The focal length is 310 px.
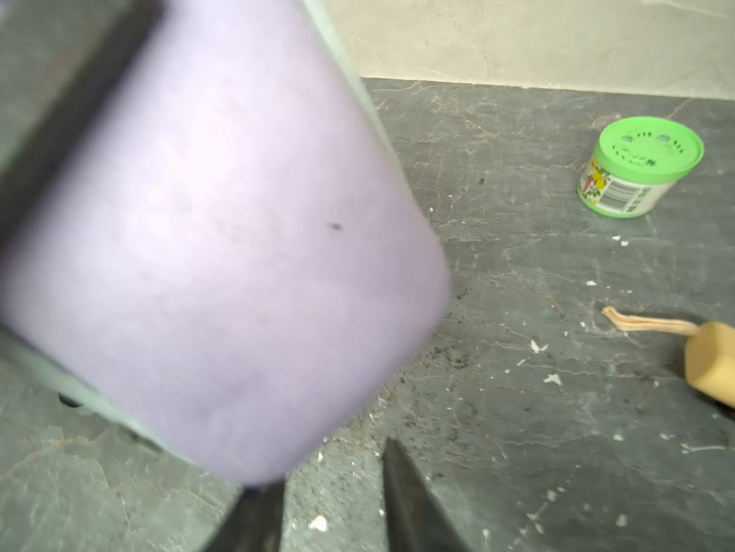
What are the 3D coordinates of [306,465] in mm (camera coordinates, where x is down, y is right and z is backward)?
(135, -48, -233)

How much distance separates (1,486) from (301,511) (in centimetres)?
28.3

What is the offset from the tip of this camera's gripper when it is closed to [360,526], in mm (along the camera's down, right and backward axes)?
(109, 3, -117)

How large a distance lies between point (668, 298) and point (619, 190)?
9.0cm

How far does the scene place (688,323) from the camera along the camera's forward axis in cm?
25.7

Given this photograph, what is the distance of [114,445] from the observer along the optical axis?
253mm

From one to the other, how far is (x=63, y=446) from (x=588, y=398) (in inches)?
17.41

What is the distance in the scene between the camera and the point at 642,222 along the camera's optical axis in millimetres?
304

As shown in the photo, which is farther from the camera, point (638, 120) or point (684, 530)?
point (638, 120)

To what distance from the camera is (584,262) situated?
29.1 centimetres

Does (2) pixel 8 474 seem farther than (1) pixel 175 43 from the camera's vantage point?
Yes

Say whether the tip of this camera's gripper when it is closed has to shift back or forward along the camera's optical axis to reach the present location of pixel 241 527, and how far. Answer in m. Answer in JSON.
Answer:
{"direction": "back", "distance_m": 0.035}

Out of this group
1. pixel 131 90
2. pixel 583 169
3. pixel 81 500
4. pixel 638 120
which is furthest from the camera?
pixel 583 169

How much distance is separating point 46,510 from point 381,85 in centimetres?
59.2

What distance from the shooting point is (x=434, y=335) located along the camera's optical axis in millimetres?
273

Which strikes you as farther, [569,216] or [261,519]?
[569,216]

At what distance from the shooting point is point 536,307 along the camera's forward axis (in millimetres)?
276

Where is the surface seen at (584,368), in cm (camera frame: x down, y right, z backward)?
(6.4, 16.0, -24.9)

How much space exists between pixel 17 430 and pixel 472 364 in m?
0.433

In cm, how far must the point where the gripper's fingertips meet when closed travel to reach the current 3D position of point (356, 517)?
15.9

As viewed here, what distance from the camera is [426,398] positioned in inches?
9.78

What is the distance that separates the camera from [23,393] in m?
0.287

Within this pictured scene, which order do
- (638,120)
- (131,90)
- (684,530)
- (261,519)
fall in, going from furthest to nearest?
1. (638,120)
2. (684,530)
3. (261,519)
4. (131,90)

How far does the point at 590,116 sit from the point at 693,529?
362 millimetres

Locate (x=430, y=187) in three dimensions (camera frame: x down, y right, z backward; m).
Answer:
(-0.094, 0.069, -0.360)

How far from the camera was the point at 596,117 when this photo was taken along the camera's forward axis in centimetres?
37.8

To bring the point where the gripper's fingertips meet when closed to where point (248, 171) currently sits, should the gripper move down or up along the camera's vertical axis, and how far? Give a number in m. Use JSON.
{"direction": "up", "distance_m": 0.065}
